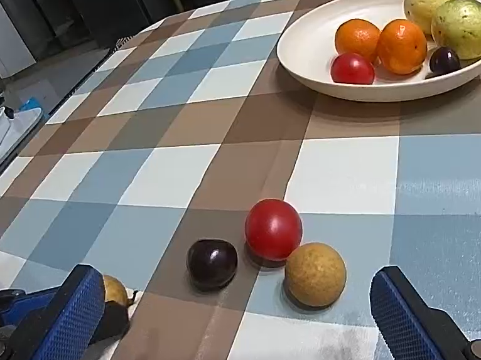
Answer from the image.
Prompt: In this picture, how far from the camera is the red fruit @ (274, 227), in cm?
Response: 18.0 cm

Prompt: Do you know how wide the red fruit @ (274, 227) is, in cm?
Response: 2.8 cm

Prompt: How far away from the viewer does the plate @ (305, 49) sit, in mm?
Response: 334 mm

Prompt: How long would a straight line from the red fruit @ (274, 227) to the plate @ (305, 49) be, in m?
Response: 0.211 m

